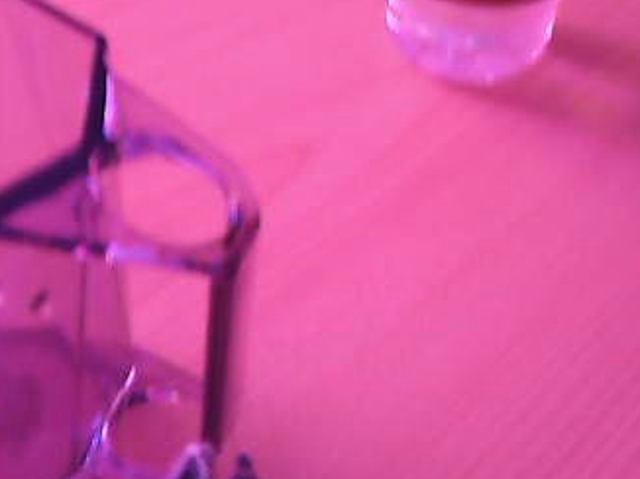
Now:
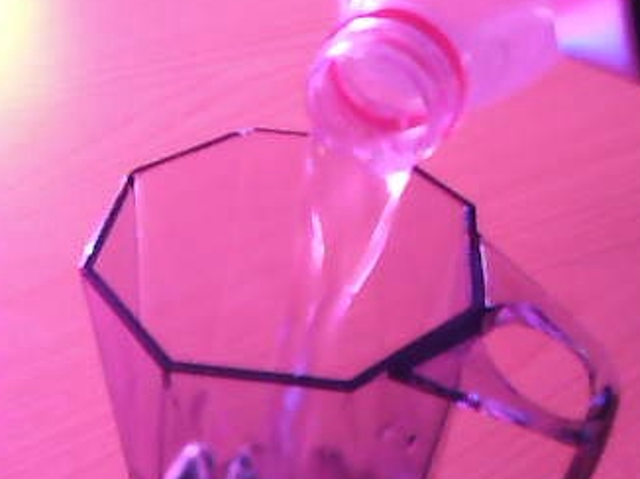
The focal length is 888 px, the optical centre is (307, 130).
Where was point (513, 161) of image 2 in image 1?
[256, 2]
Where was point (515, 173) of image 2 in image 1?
[257, 14]
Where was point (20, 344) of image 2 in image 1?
out of view
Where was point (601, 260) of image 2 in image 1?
[341, 90]
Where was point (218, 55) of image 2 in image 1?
out of view
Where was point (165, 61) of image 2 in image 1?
out of view
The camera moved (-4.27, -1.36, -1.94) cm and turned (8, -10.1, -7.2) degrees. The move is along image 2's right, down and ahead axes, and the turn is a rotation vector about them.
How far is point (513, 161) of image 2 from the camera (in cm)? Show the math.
Same point in image 1: (256, 2)
Lens distortion: small
Without the rotation = (256, 2) rotated by (-8, 10.1, 7.2) degrees = (421, 131)
Parallax in x = 421 − 513 = -92 px
Pixels from centre = 421 − 307 = 114 px
Depth = (focal length × move right − pixels from centre × move ahead) / parallax = (888 × (-4.27) − 114 × (-1.94)) / (-92) = (-3791.76 − (-221.16)) / (-92) = -3570.6 / (-92) = 38.8 cm
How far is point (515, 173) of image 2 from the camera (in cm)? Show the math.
Same point in image 1: (257, 14)
Lens distortion: small
Without the rotation = (257, 14) rotated by (-8, 10.1, 7.2) degrees = (421, 143)
Parallax in x = 421 − 515 = -94 px
Pixels from centre = 421 − 307 = 114 px
Depth = (focal length × move right − pixels from centre × move ahead) / parallax = (888 × (-4.27) − 114 × (-1.94)) / (-94) = (-3791.76 − (-221.16)) / (-94) = -3570.6 / (-94) = 38.0 cm
